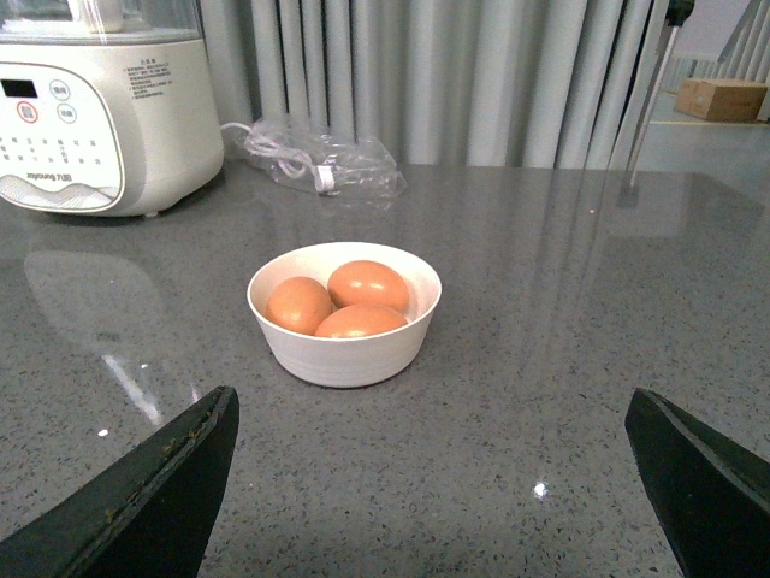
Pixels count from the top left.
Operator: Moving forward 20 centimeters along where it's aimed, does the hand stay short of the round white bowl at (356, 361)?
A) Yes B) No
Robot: B)
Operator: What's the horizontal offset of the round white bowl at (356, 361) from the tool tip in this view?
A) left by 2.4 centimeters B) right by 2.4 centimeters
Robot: A)
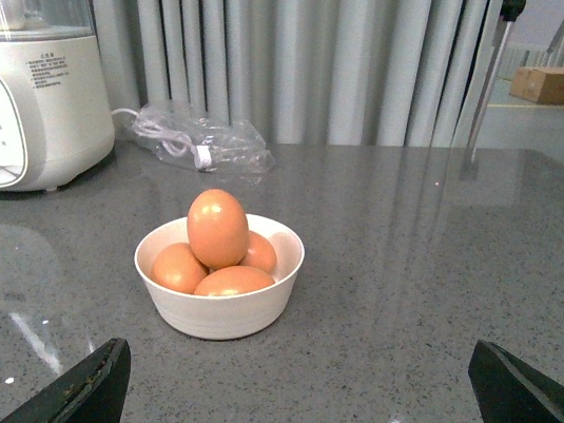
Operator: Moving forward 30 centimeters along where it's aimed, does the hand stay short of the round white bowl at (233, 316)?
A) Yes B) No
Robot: B)
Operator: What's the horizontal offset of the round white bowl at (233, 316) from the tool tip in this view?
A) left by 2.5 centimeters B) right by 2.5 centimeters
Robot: A)
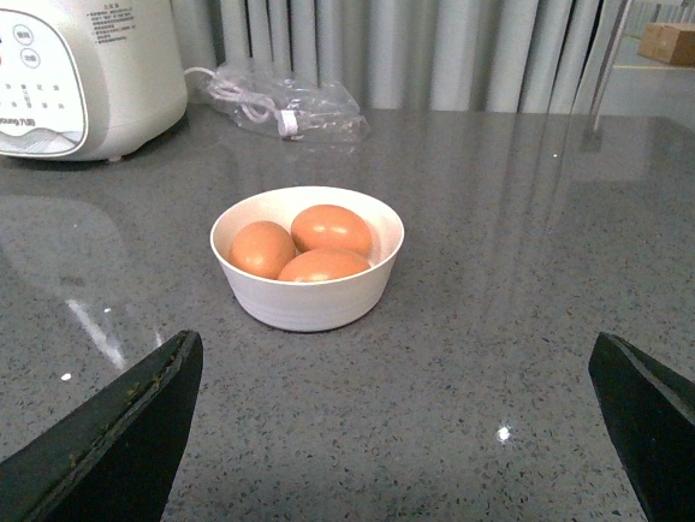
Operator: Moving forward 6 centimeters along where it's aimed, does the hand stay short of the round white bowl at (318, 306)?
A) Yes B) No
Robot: A)
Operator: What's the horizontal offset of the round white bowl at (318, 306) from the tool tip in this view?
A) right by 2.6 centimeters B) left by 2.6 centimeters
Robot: B)
